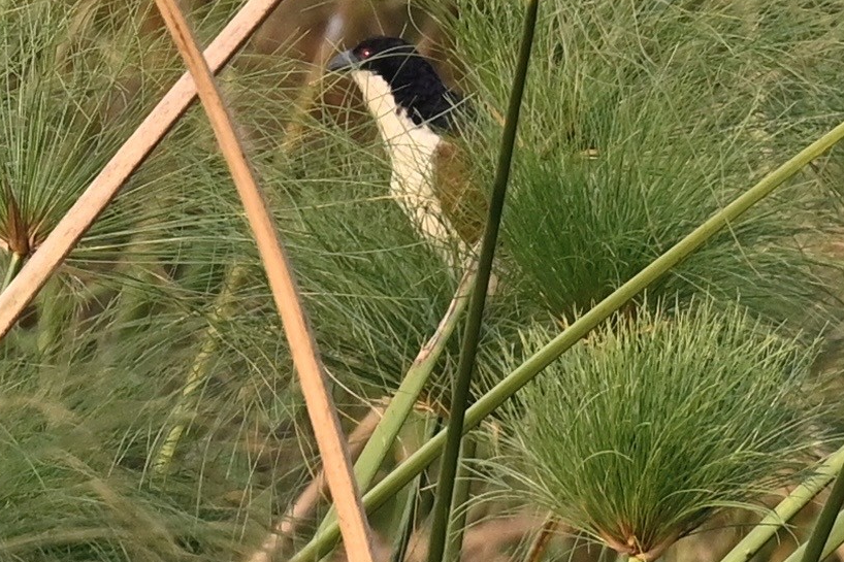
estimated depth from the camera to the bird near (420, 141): 2.68 meters
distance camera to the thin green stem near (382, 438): 2.08 meters
